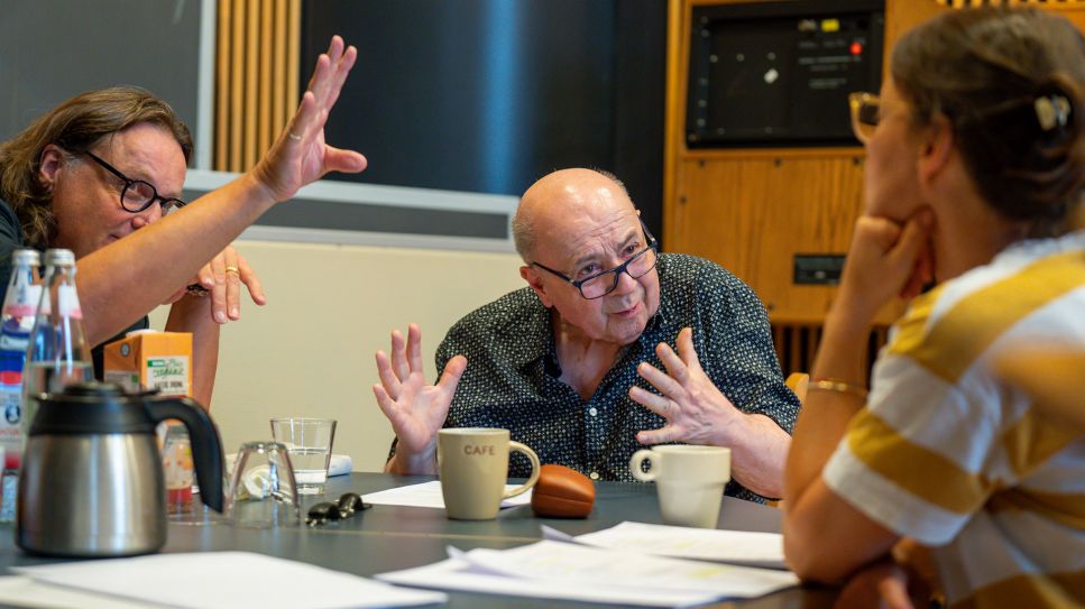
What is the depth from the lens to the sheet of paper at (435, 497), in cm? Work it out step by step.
Edges: (361, 495), (531, 495)
True span across the view ≈ 21.4 cm
Span in the image = 531 - 361 = 170 px
Focal length ≈ 2200 px
Depth = focal length * true span / span in the image = 2200 * 21.4 / 170 = 276.9 cm
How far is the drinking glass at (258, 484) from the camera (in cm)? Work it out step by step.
Edges: (263, 441), (263, 527)
True span across the view ≈ 10.1 cm
Span in the image = 527 - 441 = 86 px
Depth = focal length * true span / span in the image = 2200 * 10.1 / 86 = 258.4 cm
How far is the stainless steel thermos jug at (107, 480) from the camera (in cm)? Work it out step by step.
Edges: (19, 474), (224, 474)
True span across the view ≈ 21.5 cm
Span in the image = 224 - 19 = 205 px
Depth = focal length * true span / span in the image = 2200 * 21.5 / 205 = 230.7 cm
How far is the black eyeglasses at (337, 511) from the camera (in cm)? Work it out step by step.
Edges: (305, 522), (363, 500)
True span across the view ≈ 7.3 cm
Span in the image = sqrt((363 - 305)^2 + (522 - 500)^2) = 62 px
Depth = focal length * true span / span in the image = 2200 * 7.3 / 62 = 259.0 cm
